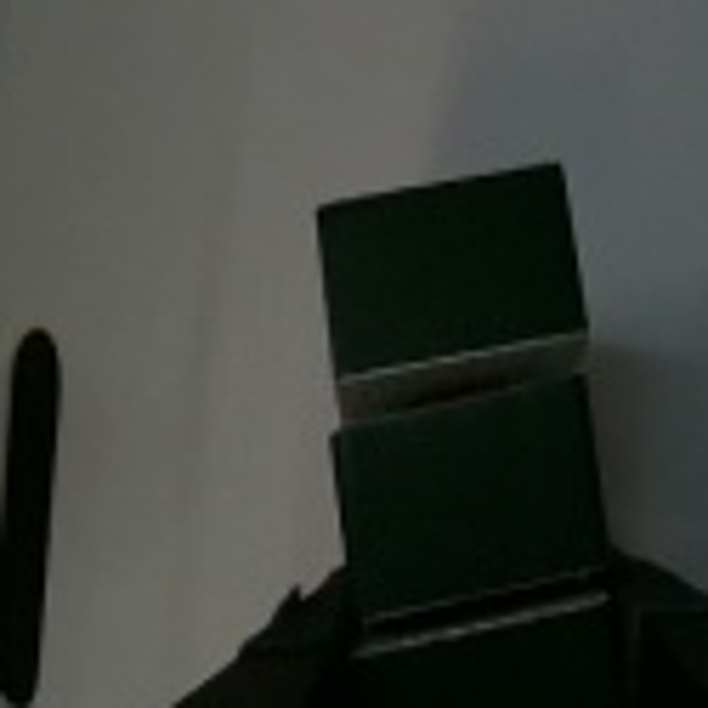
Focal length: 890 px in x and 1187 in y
what depth is the spot at pixel (512, 580) at
[centimetres] Answer in a sentence.
The scene depth at the spot at pixel (512, 580) is 10.8 cm.
depth of the sushi roll at (461, 484)
[centimetres] Answer in a sentence.
The distance from the camera to the sushi roll at (461, 484) is 11.1 cm.
Is it the spot at pixel (252, 671) or the spot at pixel (110, 648) that's farther from the camera? Answer in a sentence.
Of the pair the spot at pixel (252, 671) and the spot at pixel (110, 648), the one farther out is the spot at pixel (110, 648).
i need the depth for the spot at pixel (263, 427)
[centimetres] Answer in a sentence.
The estimated depth of the spot at pixel (263, 427) from the camera is 20.6 cm.
